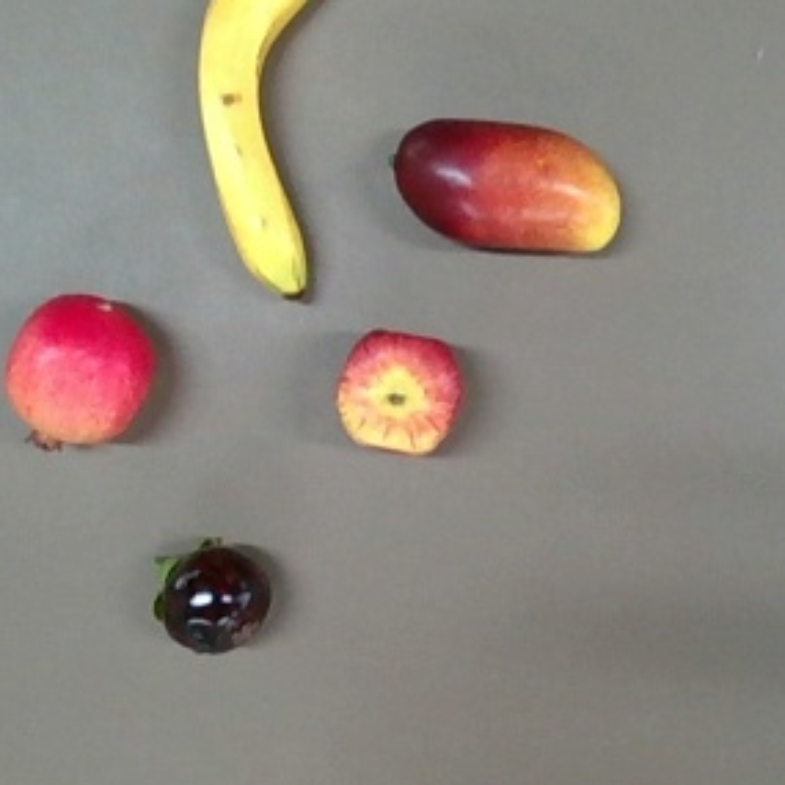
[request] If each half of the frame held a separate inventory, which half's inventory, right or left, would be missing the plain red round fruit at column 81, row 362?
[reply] right
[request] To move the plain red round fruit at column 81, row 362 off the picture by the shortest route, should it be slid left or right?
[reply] left
